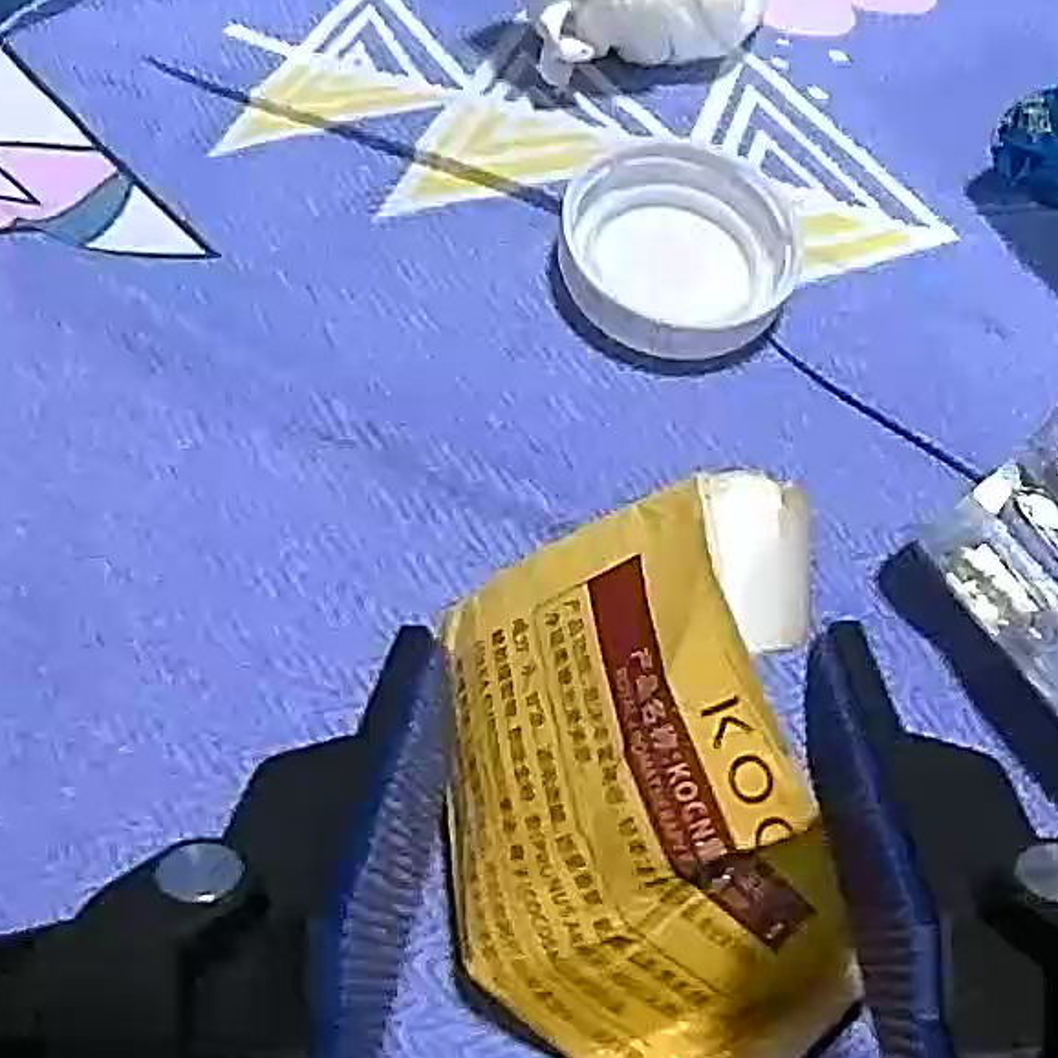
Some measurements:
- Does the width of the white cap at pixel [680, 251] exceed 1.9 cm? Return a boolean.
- True
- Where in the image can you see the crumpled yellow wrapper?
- [634, 778]
